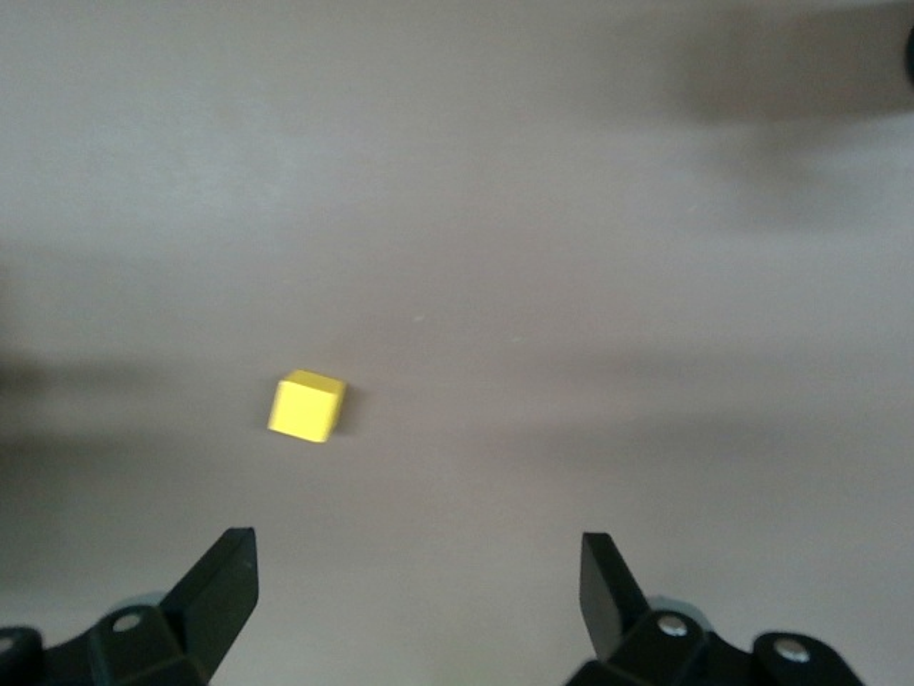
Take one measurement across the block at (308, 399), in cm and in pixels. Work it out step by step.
True span ≈ 6.4 cm
Endpoints: (297, 438), (316, 374)
Span in pixels = sqrt((316 - 297)^2 + (438 - 374)^2) = 67 px
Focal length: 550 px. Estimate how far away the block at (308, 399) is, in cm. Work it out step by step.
Distance from the camera = focal length * true span / span in pixels = 550 * 6.4 / 67 = 52.5 cm
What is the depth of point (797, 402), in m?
0.562
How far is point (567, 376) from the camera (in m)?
0.554
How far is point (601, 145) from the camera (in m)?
0.512
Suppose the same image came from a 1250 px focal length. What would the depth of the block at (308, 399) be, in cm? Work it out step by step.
Distance from the camera = focal length * true span / span in pixels = 1250 * 6.4 / 67 = 119.4 cm
